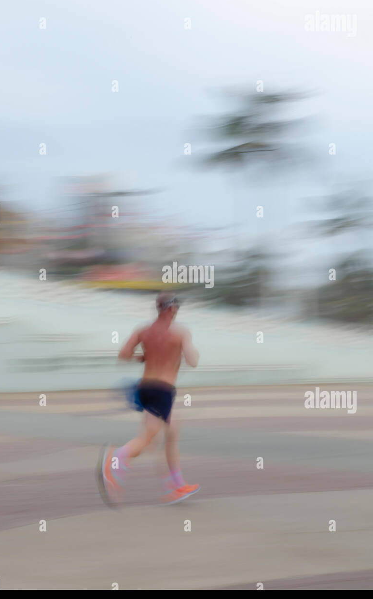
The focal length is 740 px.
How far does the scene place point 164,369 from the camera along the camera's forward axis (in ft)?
17.4

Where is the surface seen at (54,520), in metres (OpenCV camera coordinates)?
(-0.93, 1.56, 5.24)

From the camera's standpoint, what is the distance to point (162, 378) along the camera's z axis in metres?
5.29

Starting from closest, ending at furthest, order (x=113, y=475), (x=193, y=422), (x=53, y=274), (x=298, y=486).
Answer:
(x=113, y=475), (x=298, y=486), (x=193, y=422), (x=53, y=274)

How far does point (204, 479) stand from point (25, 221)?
23.4 ft

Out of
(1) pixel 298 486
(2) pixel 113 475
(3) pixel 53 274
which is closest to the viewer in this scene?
(2) pixel 113 475

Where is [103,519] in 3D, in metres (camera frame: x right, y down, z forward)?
(-0.59, 1.54, 5.19)

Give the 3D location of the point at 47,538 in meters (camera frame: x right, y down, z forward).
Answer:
(-0.91, 1.56, 4.83)

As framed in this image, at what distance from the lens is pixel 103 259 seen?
12.8 m

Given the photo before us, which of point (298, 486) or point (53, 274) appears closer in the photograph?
point (298, 486)

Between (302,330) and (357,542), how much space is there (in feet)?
29.3

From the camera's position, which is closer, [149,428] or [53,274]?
[149,428]

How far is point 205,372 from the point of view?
13.1m

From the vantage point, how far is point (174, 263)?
41.8ft

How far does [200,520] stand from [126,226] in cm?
799

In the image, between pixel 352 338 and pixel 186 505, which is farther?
pixel 352 338

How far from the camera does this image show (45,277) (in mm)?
12942

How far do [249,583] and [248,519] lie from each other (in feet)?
3.37

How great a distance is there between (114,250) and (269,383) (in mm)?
3567

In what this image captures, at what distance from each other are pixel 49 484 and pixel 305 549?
2.46 m

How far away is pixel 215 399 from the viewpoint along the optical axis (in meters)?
11.9

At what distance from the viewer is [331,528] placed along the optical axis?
5084mm

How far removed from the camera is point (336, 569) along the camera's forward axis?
4.40 m
